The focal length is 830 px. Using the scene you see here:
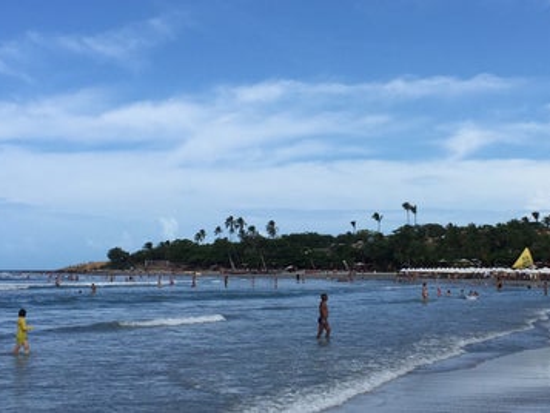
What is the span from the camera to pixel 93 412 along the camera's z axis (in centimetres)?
1183

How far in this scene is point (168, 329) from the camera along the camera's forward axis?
1162 inches

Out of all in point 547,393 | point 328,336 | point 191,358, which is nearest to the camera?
point 547,393

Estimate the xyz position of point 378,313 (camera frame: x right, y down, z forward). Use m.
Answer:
(4.62, 4.80, 36.98)

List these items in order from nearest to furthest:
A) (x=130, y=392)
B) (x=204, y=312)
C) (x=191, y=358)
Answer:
(x=130, y=392)
(x=191, y=358)
(x=204, y=312)

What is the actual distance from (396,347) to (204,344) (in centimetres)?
538

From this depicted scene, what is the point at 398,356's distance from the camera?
1812 cm

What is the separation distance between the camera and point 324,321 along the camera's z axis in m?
23.3

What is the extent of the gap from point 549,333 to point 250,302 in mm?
30545

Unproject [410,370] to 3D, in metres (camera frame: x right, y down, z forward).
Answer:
(2.51, 3.04, 15.23)

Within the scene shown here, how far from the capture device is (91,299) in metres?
58.4

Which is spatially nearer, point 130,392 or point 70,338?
point 130,392

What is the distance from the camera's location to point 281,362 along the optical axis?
1755 cm

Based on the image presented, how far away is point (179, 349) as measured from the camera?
2137 cm

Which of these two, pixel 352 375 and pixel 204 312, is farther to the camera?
pixel 204 312

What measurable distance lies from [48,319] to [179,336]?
1311 centimetres

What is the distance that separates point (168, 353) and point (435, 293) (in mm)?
45262

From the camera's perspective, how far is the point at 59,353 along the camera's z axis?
20.6m

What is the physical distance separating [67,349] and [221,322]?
36.7 ft

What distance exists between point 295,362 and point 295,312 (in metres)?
22.3

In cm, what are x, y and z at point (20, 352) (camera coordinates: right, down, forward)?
(-625, 359, 2101)

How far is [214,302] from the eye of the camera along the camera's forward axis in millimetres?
52470

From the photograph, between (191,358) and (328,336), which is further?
(328,336)
